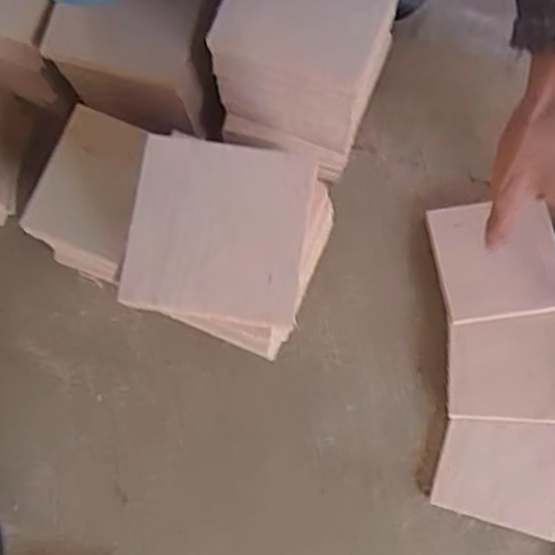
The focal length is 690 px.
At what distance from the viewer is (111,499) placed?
0.542m

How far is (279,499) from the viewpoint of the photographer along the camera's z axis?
0.544 m

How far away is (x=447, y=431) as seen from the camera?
0.547 metres

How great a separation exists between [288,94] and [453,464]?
1.018 feet

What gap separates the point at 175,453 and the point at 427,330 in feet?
0.760

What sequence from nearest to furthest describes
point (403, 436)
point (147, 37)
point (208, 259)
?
point (208, 259)
point (147, 37)
point (403, 436)

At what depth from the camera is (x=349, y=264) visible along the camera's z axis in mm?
585

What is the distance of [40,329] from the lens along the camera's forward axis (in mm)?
580

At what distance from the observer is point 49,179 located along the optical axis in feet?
1.683

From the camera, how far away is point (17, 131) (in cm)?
60.1

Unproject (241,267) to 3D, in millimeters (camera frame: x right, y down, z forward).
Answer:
(-21, -6, 392)

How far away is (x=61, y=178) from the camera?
51.3cm

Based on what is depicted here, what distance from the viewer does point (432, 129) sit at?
60.7cm

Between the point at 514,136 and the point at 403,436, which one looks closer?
the point at 514,136

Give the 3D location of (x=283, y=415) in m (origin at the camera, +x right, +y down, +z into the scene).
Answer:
(0.005, 0.114, 0.561)

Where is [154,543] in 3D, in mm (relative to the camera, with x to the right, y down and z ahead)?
(-98, 210, 532)

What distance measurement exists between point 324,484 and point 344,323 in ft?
0.434

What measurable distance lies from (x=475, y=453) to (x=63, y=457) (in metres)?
0.333

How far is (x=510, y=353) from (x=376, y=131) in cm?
22.1

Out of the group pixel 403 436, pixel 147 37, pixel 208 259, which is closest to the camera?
pixel 208 259

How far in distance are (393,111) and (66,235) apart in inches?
11.82

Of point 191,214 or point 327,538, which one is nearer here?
point 191,214

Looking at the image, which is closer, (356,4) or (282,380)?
(356,4)
